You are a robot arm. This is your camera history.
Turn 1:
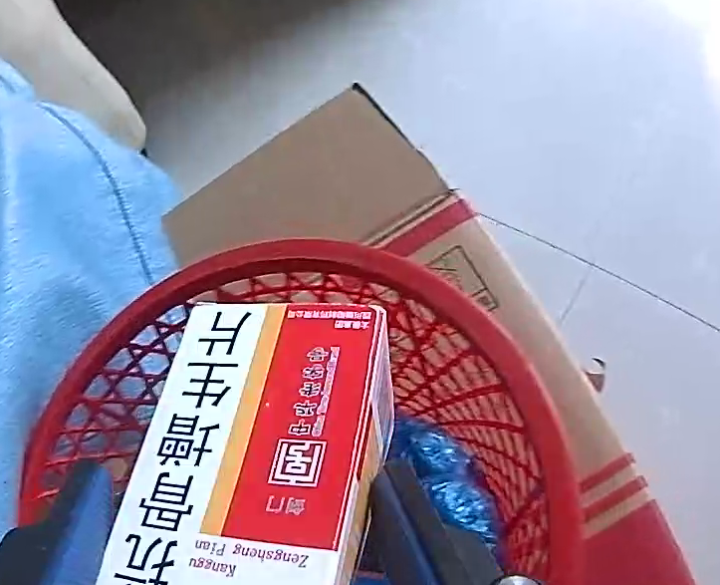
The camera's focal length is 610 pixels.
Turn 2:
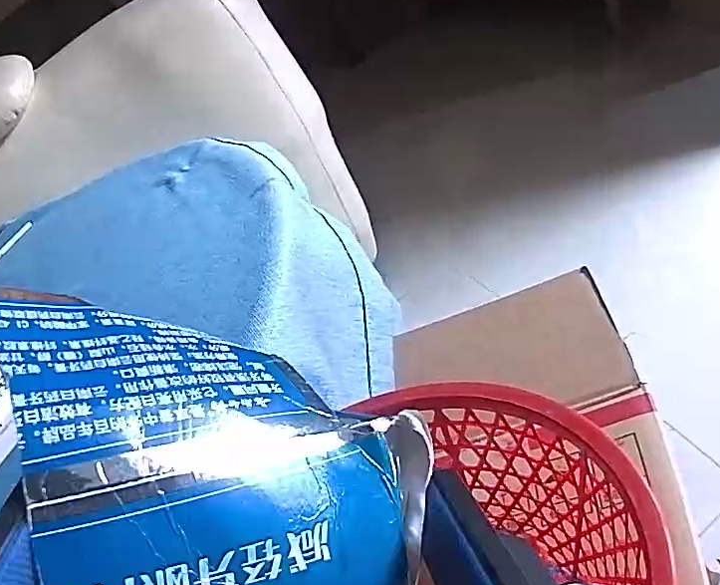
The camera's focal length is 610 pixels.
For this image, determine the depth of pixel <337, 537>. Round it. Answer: 10 cm.
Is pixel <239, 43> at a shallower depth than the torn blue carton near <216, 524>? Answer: No.
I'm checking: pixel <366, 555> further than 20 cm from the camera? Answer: No.
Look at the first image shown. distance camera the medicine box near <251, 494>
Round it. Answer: 11 cm.
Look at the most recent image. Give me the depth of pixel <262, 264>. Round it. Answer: 39 cm.
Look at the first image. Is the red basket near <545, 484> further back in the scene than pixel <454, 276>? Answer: No.
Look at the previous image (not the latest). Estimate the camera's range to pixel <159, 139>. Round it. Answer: 129 cm.
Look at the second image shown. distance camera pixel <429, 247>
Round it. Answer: 143 cm.
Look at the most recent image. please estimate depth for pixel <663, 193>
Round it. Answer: 117 cm.
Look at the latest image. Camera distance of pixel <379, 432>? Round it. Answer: 11 cm.
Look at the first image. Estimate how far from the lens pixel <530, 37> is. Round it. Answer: 100 cm.
